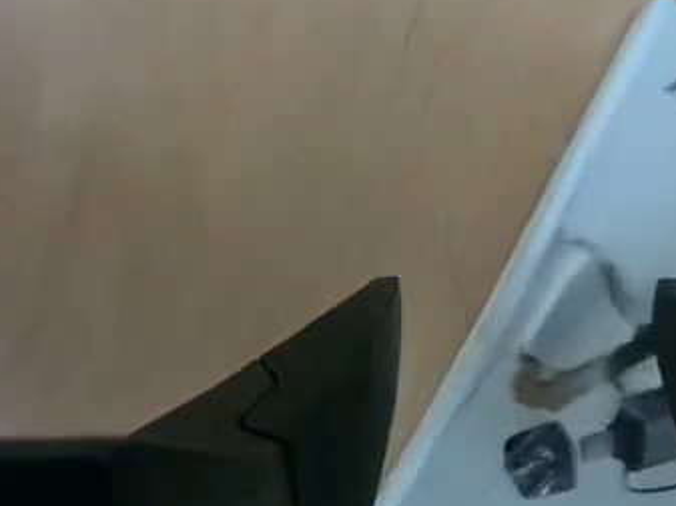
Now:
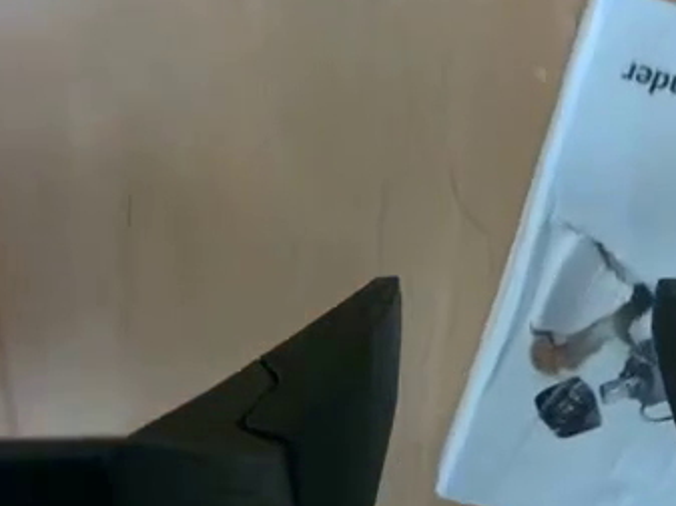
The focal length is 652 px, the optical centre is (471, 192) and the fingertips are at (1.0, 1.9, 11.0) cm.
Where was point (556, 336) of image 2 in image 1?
[543, 368]
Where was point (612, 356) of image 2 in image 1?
[601, 403]
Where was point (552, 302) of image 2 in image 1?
[547, 326]
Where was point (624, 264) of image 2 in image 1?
[631, 296]
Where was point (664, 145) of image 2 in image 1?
out of view
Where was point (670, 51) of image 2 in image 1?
out of view
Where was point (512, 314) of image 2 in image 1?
[500, 332]
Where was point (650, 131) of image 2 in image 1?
out of view
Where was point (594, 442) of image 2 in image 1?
out of view
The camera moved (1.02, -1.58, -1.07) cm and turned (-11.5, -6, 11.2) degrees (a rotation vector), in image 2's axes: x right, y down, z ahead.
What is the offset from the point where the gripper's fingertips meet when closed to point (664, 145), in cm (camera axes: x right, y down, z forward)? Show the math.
Same point in image 1: out of view, so can't triangulate
Depth by eye ~ 14.8 cm
Right of the camera = (x - centre x) * depth / focal length = (664 - 471) * 14.8 / 652 = 4.4 cm
Down from the camera = (y - centre y) * depth / focal length = (145 - 192) * 14.8 / 652 = -1.1 cm
Offset = (right, down, depth) - fingertips = (4.4, -1.1, 14.8) - (1.0, 1.9, 11.0) = (3.4, -3.0, 3.8) cm
Between the fingers? no
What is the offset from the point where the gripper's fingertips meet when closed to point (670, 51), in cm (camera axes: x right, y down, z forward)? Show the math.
Same point in image 1: out of view, so can't triangulate
Depth by eye ~ 14.7 cm
Right of the camera = (x - centre x) * depth / focal length = (670 - 471) * 14.7 / 652 = 4.5 cm
Down from the camera = (y - centre y) * depth / focal length = (51 - 192) * 14.7 / 652 = -3.2 cm
Offset = (right, down, depth) - fingertips = (4.5, -3.2, 14.7) - (1.0, 1.9, 11.0) = (3.5, -5.1, 3.7) cm
Between the fingers? no
